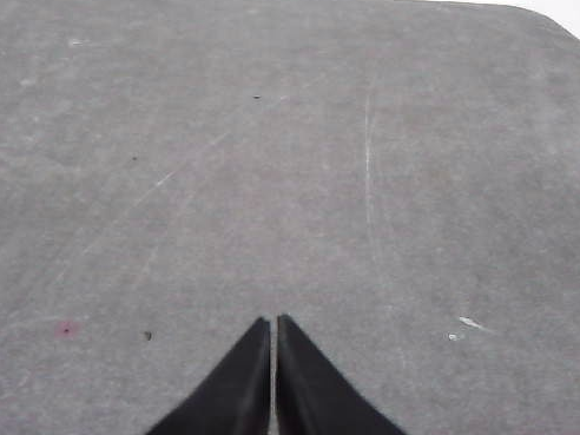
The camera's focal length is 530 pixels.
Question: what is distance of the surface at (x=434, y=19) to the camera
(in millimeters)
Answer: Estimated at 642 mm.

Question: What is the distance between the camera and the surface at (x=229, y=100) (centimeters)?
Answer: That's 43.6 cm.

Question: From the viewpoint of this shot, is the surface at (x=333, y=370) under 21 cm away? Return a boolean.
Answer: True

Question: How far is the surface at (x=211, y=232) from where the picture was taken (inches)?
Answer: Around 12.1 in.

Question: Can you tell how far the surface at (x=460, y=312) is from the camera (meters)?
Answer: I'd say 0.277 m.

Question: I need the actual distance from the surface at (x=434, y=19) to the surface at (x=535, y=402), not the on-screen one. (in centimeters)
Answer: About 51.6 cm, straight-line.

